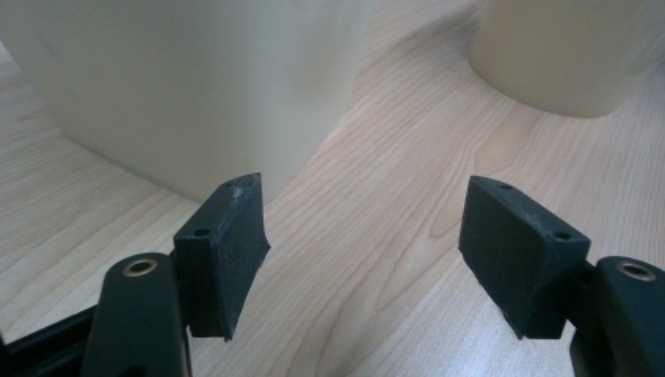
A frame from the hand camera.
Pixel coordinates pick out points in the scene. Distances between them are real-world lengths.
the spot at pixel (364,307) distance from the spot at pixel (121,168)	15 cm
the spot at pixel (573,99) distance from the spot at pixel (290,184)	22 cm
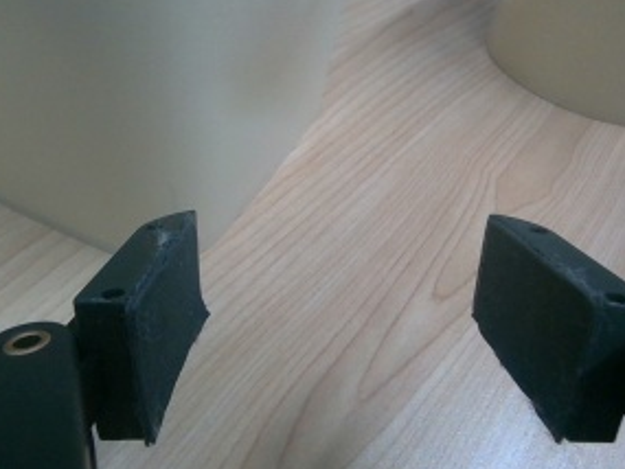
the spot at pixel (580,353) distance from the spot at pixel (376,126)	18 cm
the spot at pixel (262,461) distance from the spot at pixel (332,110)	17 cm
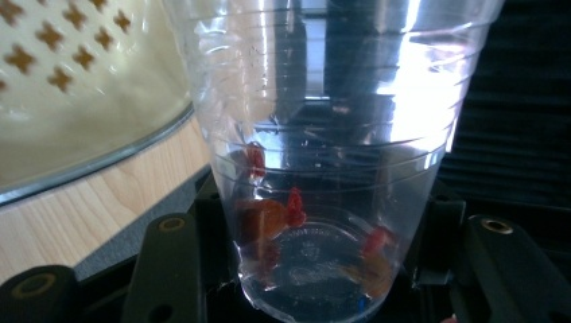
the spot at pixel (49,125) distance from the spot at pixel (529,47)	293 cm
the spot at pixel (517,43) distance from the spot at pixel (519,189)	116 cm
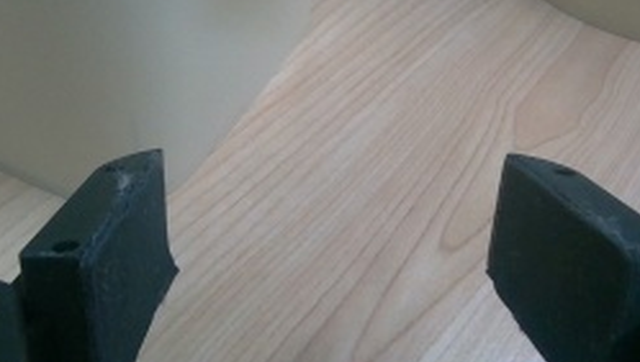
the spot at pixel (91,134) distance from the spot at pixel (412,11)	17 cm
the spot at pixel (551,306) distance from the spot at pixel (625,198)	13 cm
